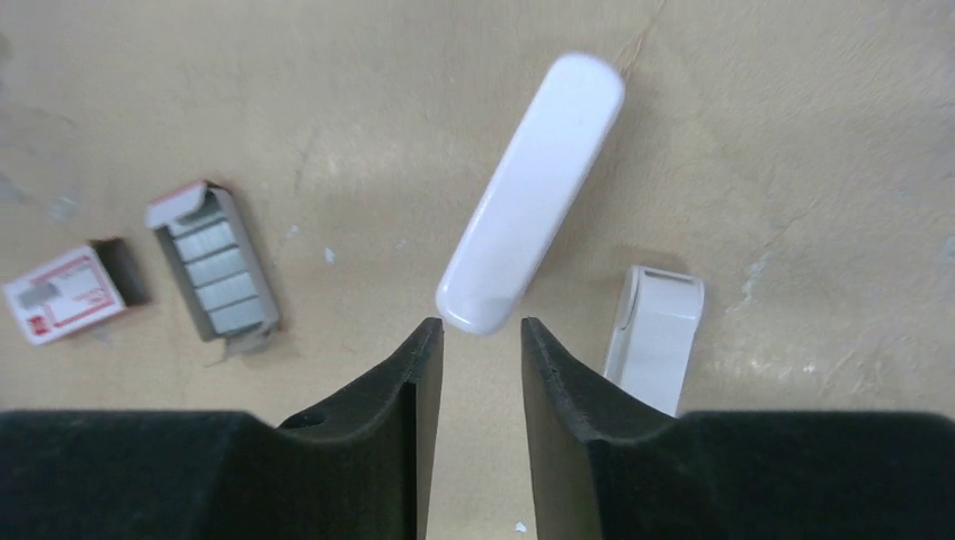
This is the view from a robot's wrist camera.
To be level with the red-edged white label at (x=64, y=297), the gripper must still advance 6.7 cm.
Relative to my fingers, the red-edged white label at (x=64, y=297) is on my left.
